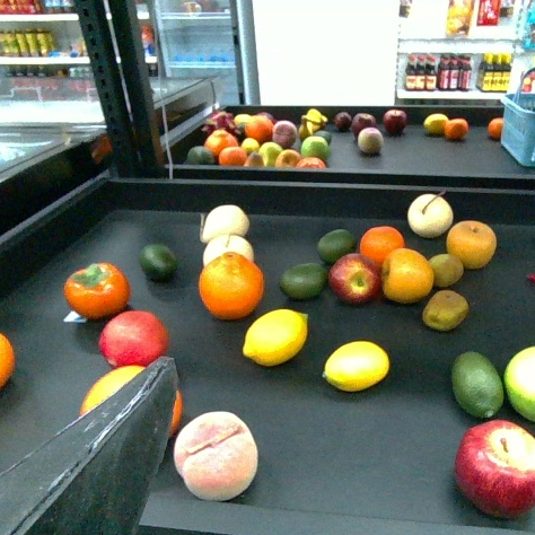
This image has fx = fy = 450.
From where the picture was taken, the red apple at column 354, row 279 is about 74 cm away.
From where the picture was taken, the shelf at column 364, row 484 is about 49 cm away.
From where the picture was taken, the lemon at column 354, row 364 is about 59 cm away.
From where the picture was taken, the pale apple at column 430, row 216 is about 95 cm away.
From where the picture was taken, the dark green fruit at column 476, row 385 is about 56 cm away.
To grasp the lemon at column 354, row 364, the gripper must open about 9 cm.
